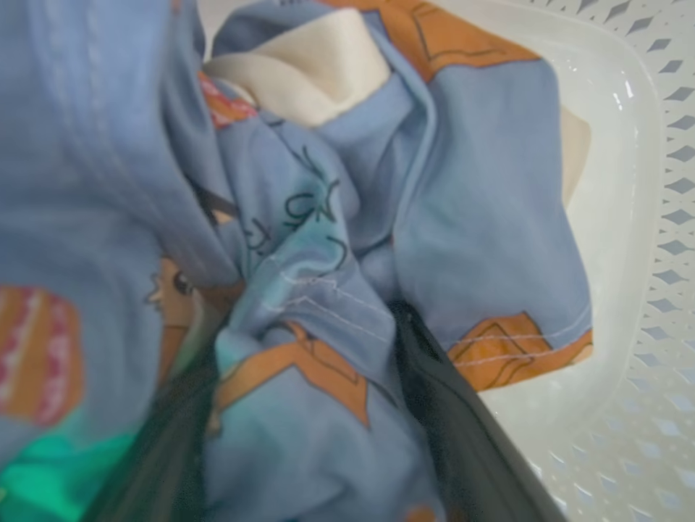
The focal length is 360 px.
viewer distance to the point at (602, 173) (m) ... 0.14
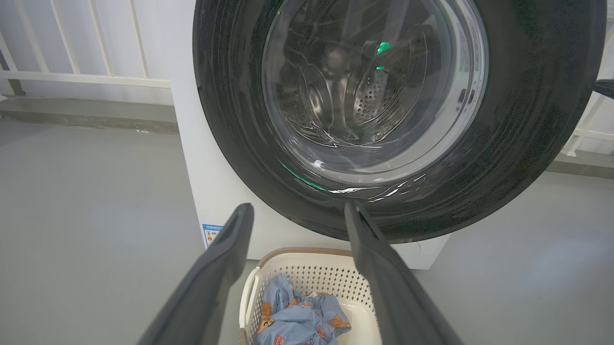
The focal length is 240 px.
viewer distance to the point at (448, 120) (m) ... 0.40
